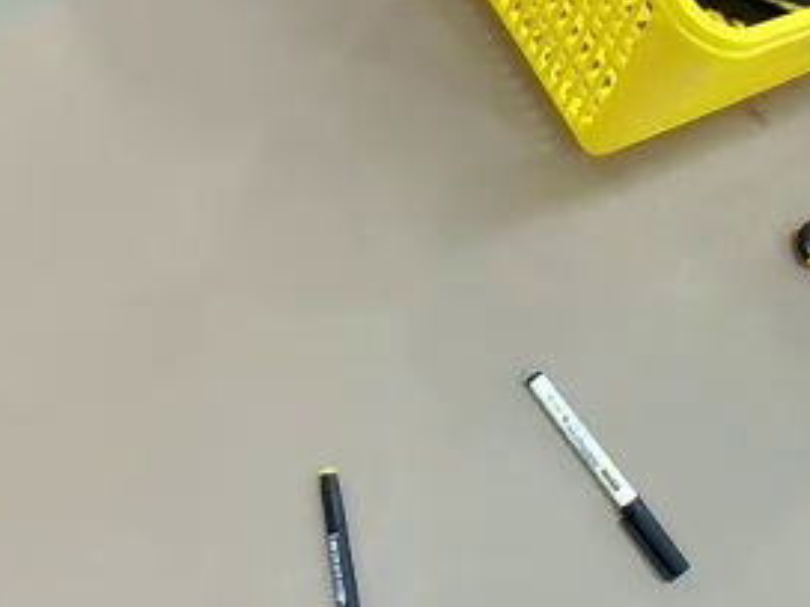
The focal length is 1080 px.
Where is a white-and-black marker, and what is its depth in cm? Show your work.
Location: (635, 513)
Edges: (534, 373), (677, 574)
Span in pixels = sqrt((677 - 534)^2 + (574 - 373)^2) = 247 px
Real span ≈ 13.6 cm
Depth = focal length * real span / span in pixels = 1080 * 13.6 / 247 = 59.5 cm
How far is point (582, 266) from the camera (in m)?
0.63
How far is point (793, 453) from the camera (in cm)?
62.8
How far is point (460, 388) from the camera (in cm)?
58.2
